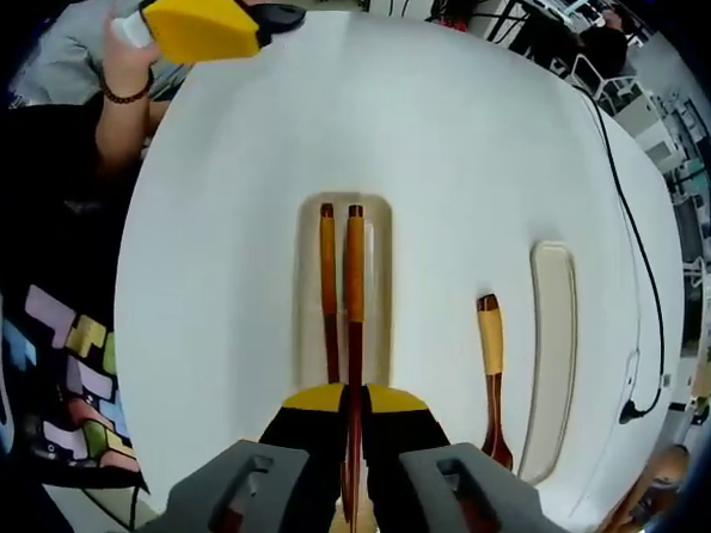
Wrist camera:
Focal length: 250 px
distance camera the chopstick seen at column 354, row 343
Use a full sentence.

The z-distance from the camera to the chopstick seen at column 354, row 343 is 12.4 centimeters.

How distant is the case seen at column 381, row 230 from the white table seen at column 252, row 129? Use a full sentence.

The estimated distance from the case seen at column 381, row 230 to the white table seen at column 252, row 129 is 12.7 centimeters.

Quick one: depth of the case seen at column 381, row 230? Use a full sentence.

From the viewpoint of this photo, the case seen at column 381, row 230 is 15.6 centimeters away.

Estimate the distance from the camera to the white table seen at column 252, row 129. Use a full sentence.

The distance from the camera to the white table seen at column 252, row 129 is 16.3 centimeters.

